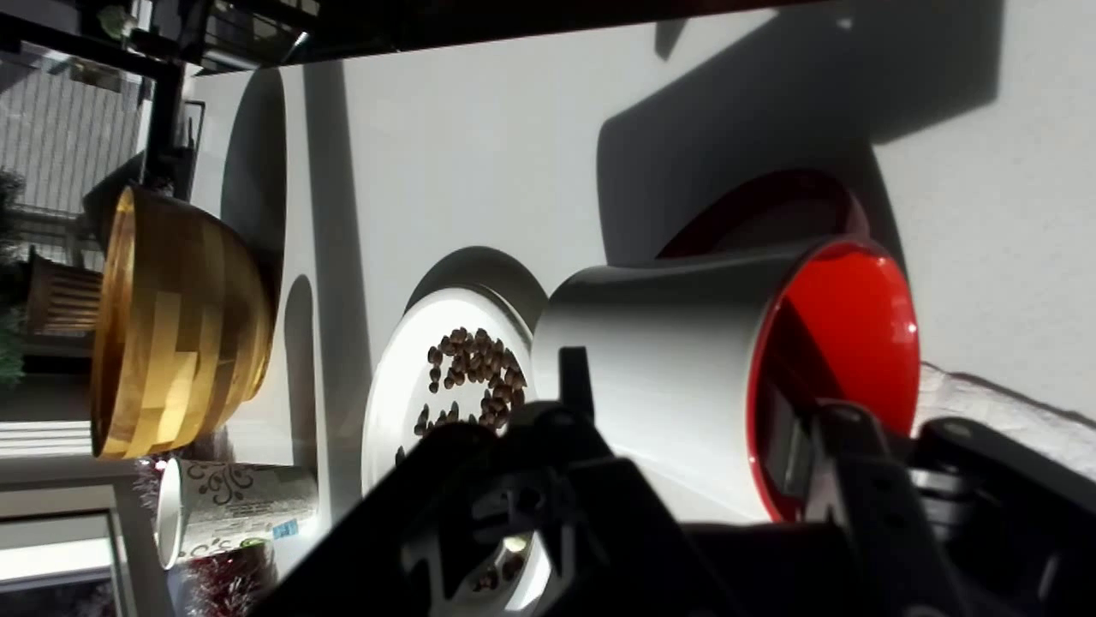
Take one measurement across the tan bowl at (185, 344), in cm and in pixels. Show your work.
Physical span ≈ 26.3 cm
Edges: (165, 451), (202, 211)
Apparent span = sqrt((202 - 165)^2 + (451 - 211)^2) = 243 px
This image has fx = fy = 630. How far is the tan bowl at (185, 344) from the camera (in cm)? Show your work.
Distance = focal length * physical span / apparent span = 630 * 26.3 / 243 = 68.2 cm
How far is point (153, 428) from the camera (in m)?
0.638
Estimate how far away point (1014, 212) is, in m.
0.192
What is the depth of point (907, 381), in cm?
18.5
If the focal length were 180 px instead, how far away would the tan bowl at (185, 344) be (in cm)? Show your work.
Distance = focal length * physical span / apparent span = 180 * 26.3 / 243 = 19.5 cm
